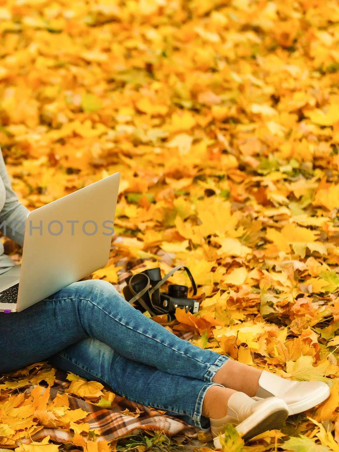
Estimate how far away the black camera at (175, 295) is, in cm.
527.0
